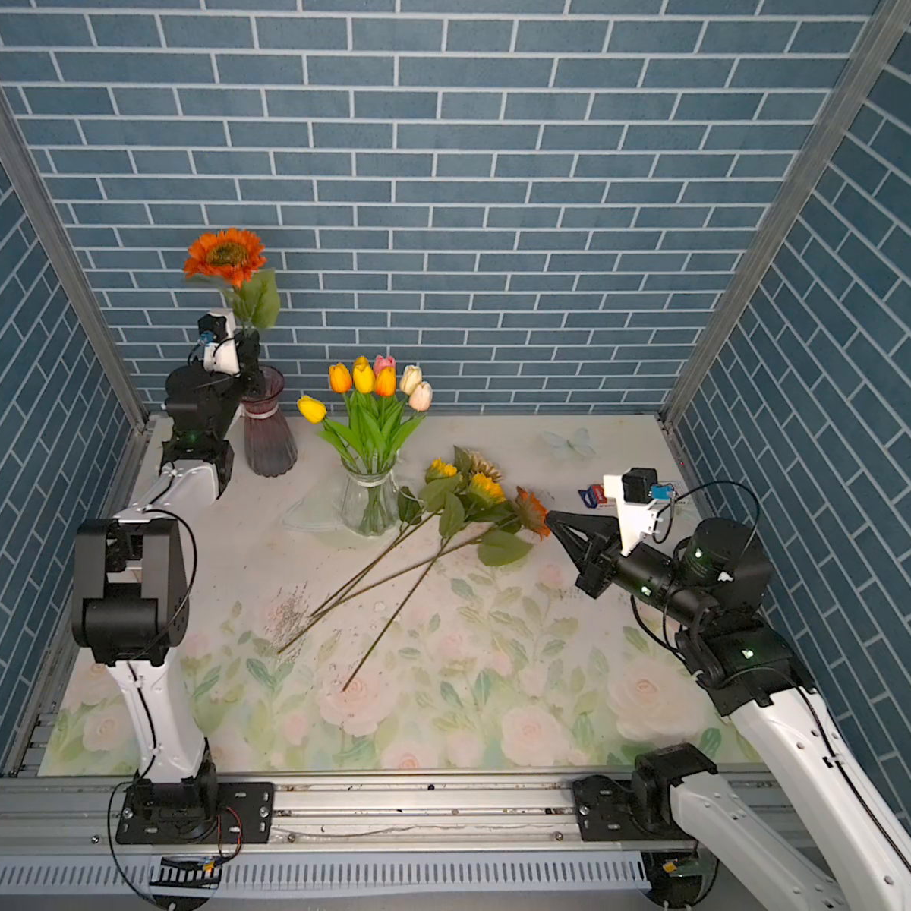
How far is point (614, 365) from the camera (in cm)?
117.6
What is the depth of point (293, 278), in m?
1.02
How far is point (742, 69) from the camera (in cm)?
77.1
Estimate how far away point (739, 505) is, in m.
1.05
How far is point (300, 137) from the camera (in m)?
0.83
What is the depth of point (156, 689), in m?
0.57
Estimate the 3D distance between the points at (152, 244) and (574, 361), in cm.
83.6
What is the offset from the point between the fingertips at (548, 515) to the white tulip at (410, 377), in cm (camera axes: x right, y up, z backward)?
-16.3, 19.8, -17.7
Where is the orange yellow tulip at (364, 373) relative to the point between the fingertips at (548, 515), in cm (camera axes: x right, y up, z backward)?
-23.5, 20.3, -17.1
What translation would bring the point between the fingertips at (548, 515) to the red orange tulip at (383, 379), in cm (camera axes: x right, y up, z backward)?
-20.4, 19.2, -15.2
